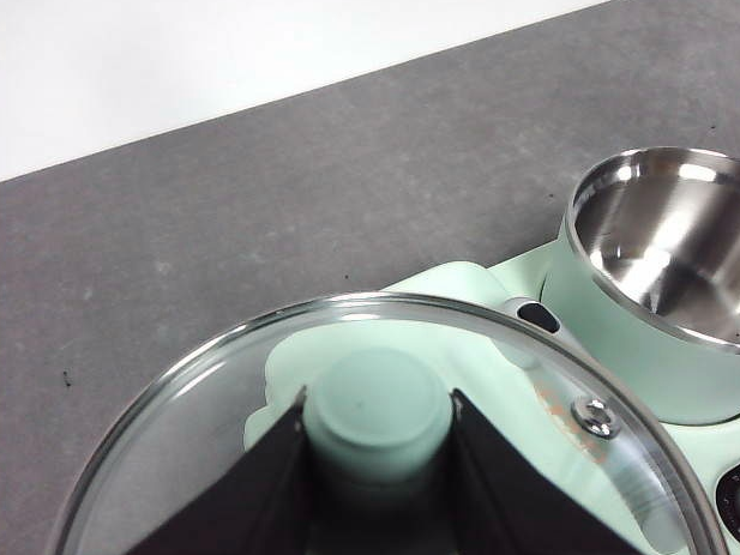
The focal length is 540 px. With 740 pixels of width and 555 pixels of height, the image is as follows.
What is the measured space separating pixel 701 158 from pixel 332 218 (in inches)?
12.04

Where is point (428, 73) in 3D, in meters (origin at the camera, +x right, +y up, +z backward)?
(0.073, 0.255, -0.682)

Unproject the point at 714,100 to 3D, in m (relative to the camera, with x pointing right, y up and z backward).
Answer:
(0.400, 0.207, -0.631)

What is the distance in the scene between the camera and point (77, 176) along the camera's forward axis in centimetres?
57.5

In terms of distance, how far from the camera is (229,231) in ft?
1.707

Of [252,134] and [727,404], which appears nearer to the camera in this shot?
[727,404]

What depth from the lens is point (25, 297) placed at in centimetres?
47.5

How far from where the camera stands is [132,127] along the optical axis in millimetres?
599

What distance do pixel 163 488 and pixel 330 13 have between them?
0.578 metres

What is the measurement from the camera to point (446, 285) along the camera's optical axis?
0.361 metres

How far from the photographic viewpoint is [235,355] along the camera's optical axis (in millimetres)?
174

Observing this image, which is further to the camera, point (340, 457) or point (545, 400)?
point (545, 400)

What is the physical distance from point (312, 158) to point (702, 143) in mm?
418

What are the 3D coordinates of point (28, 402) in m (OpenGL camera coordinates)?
(-0.254, -0.093, -0.411)

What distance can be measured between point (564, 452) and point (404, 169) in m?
0.438

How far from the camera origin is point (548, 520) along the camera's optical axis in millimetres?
72

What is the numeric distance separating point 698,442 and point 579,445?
21.1cm

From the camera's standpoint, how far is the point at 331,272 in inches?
19.03

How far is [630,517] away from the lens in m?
0.147

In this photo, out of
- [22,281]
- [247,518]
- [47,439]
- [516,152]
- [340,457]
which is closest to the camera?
[247,518]

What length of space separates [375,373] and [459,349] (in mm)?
78

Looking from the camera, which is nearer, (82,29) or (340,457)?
(340,457)

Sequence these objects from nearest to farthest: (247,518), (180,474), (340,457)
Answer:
(247,518) → (340,457) → (180,474)
